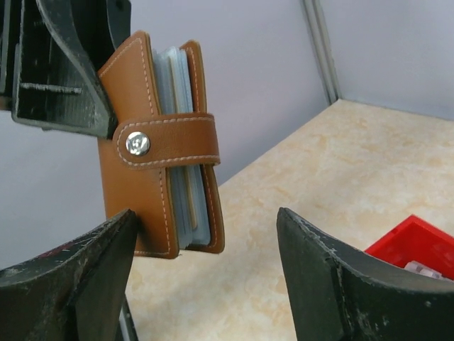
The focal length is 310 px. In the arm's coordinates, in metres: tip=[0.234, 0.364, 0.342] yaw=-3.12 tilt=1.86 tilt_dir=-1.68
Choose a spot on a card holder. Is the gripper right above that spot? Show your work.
Card holder: pixel (172, 141)
Spot straight below the gripper: (207, 214)
Gap right in the image ≈ 0.001 m
Gap up in the image ≈ 0.005 m
Image right, in the arm's axes = (cos(yaw), sin(yaw)) = (cos(-3.12), sin(-3.12)) = (-1.000, -0.022)
Image up, in the arm's axes = (-sin(yaw), cos(yaw)) = (0.022, -1.000)
Move = gap right × image right + gap up × image up = 0.001 × (-1.000, -0.022) + 0.005 × (0.022, -1.000) = (-0.001, -0.005) m
New position = tip + move = (0.234, 0.364) + (-0.001, -0.005) = (0.233, 0.359) m
Distance to move = √((-0.001)² + (-0.005)²) = 0.005 m
Lined up (within 0.02 m)? 0.005 < 0.02, so yes
